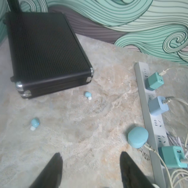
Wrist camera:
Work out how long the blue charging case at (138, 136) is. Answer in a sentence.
At full length, the blue charging case at (138, 136) measures close to 6.1 cm.
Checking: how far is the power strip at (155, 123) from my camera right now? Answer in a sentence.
The depth of the power strip at (155, 123) is 31.3 cm.
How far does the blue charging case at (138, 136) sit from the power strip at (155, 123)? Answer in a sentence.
Going straight from the power strip at (155, 123) to the blue charging case at (138, 136) covers 7.8 cm.
